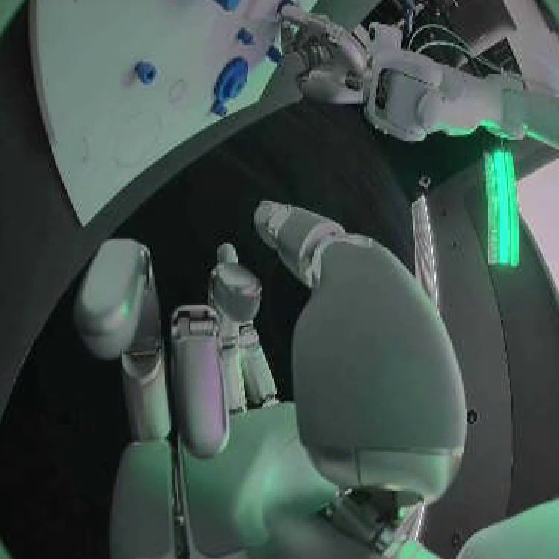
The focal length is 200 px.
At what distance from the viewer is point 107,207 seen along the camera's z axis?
0.208 metres

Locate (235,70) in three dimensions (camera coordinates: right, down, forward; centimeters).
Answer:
(-5.8, -22.4, 21.1)

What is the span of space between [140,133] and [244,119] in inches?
13.34

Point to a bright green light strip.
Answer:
[500, 207]

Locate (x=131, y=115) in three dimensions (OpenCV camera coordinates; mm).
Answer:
(-138, -125, 134)

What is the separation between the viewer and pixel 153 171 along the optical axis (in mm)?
264

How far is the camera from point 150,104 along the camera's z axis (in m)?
0.148

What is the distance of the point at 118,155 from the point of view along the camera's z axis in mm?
152

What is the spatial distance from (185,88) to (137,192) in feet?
0.496

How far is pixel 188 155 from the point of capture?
324 mm

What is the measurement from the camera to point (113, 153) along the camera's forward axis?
0.475 ft

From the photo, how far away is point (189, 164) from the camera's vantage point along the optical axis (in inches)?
13.61

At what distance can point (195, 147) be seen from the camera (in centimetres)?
33.2
